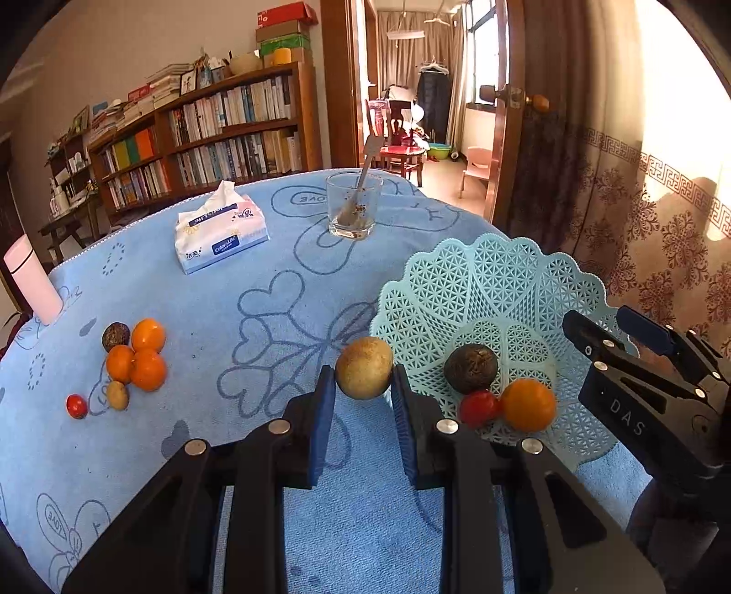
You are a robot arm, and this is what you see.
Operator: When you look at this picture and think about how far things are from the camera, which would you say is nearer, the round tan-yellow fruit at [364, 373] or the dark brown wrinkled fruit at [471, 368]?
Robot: The round tan-yellow fruit.
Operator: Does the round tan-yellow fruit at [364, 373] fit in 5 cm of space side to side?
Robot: Yes.
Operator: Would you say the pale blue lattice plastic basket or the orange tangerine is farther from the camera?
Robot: The pale blue lattice plastic basket.
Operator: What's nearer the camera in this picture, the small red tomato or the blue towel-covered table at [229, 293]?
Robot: The small red tomato.
